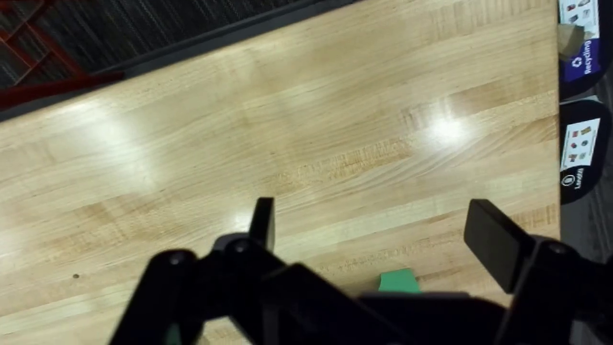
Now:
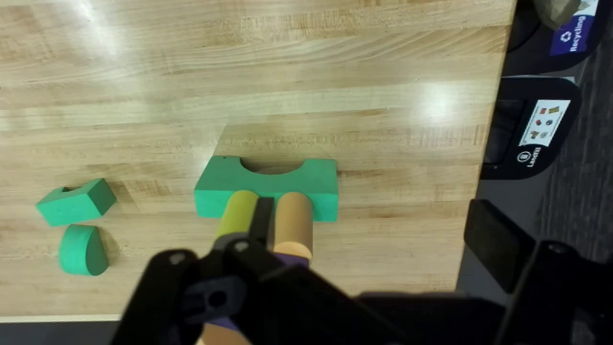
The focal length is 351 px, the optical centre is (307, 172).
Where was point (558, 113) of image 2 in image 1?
[591, 133]
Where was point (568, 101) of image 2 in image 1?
[598, 120]
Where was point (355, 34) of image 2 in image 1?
[408, 155]
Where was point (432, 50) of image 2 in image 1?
[487, 151]
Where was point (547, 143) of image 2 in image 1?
[588, 163]
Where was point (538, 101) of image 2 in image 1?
[568, 126]
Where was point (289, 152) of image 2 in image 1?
[363, 270]
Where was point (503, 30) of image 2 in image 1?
[552, 119]
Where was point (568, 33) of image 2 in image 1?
[578, 59]
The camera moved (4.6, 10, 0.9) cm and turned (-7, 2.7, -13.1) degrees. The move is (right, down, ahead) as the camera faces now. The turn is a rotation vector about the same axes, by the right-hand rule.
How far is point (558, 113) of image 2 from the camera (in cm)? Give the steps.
Match in image 1: (591, 133)
Lens distortion: small
Without the rotation = (591, 133) rotated by (7, -2.7, 13.1) degrees = (573, 154)
Parallax in y = 154 - 113 = 41 px
Pixels from centre = 154 - 172 = -18 px
Depth = (focal length * move down - pixels from centre * move ahead) / parallax = (351 * 10 - (-18) * 0.9) / 41 = (3510 - (-16.2)) / 41 = 3526.2 / 41 = 86.0 cm
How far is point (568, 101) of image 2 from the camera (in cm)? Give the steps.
Match in image 1: (598, 120)
Lens distortion: small
Without the rotation = (598, 120) rotated by (7, -2.7, 13.1) degrees = (584, 143)
Parallax in y = 143 - 101 = 42 px
Pixels from centre = 143 - 172 = -29 px
Depth = (focal length * move down - pixels from centre * move ahead) / parallax = (351 * 10 - (-29) * 0.9) / 42 = (3510 - (-26.1)) / 42 = 3536.1 / 42 = 84.2 cm
